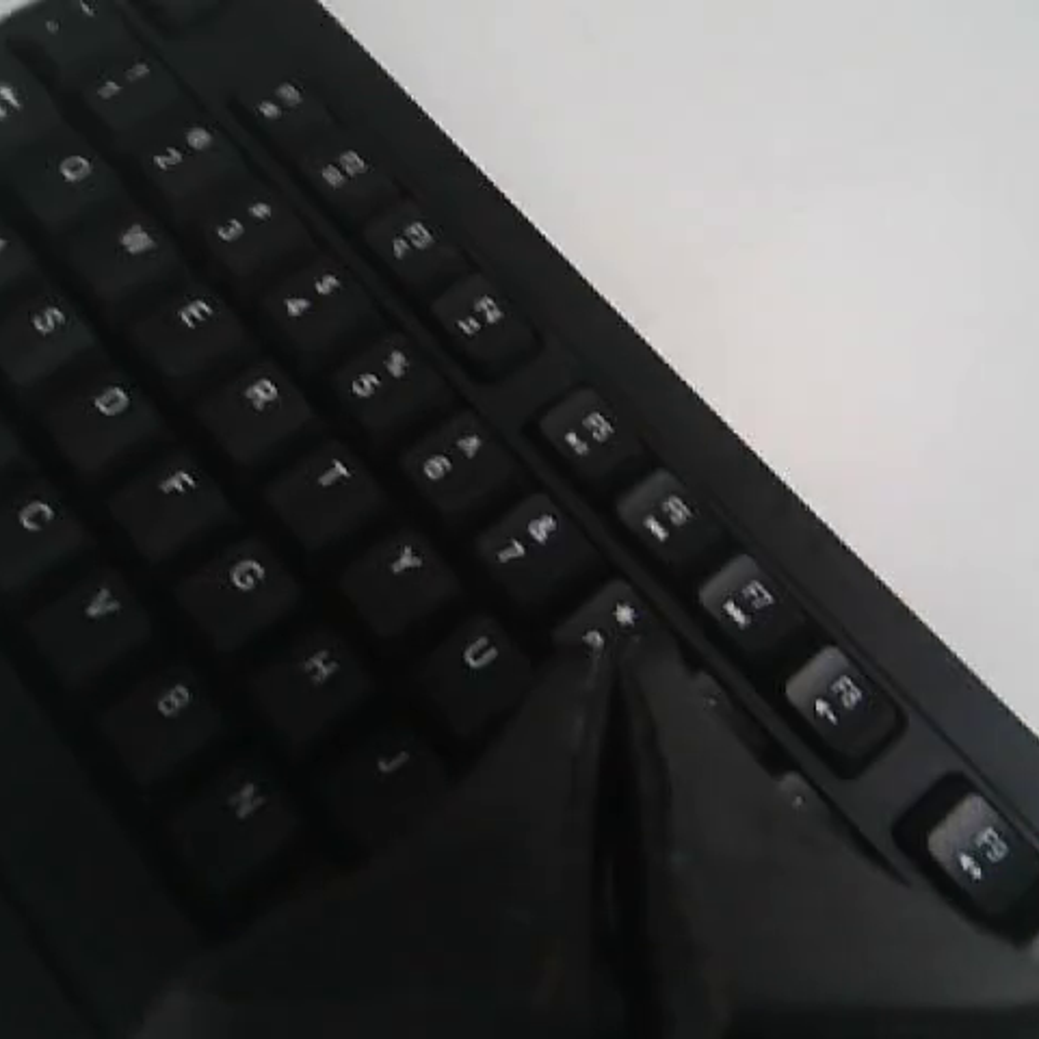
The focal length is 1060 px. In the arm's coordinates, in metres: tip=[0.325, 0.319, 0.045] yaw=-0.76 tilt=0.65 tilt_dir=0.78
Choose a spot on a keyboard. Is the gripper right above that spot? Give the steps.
Keyboard: pixel (288, 453)
Going straight down, the gripper lands at: (597, 780)
Offset right in the picture: about -0.050 m
Offset up in the picture: about 0.049 m
Picture right, in the arm's axes = (cos(yaw), sin(yaw)) = (cos(-0.76), sin(-0.76)) = (0.725, -0.689)
Picture up, in the arm's axes = (-sin(yaw), cos(yaw)) = (0.689, 0.725)
Move = offset right * picture right + offset up * picture up = -0.050 * (0.725, -0.689) + 0.049 * (0.689, 0.725) = (-0.002, 0.070) m
Target = tip + move = (0.325, 0.319) + (-0.002, 0.070) = (0.323, 0.389) m
Distance to move = sqrt((-0.002)^2 + 0.070^2) = 0.070 m
Lined up (within 0.02 m)? 0.070 >= 0.02, so no
